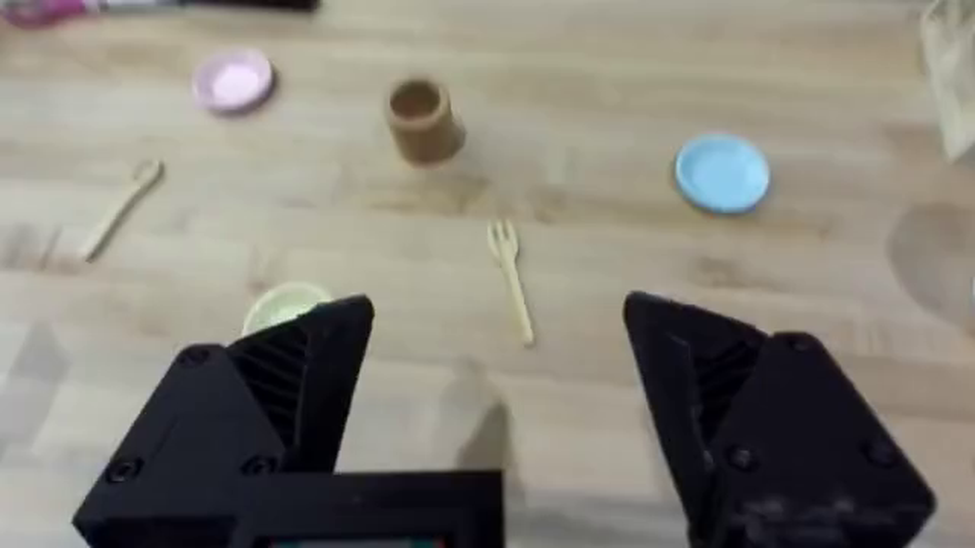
Which has more distance from the camera: the tan wooden container at (419, 121) or the pink plate at (233, 81)?
Answer: The pink plate
Check whether the width of the pink plate at (233, 81) is under 4.3 cm. Write 1 for yes and 0 for no.
Answer: 0
How wide is the tan wooden container at (419, 121), so I know how far to open the claw (cm)?
Answer: 5.7 cm
What distance is there between the small wooden spoon at (121, 206) and the tan wooden container at (419, 121) (cm)?
Answer: 29.4 cm
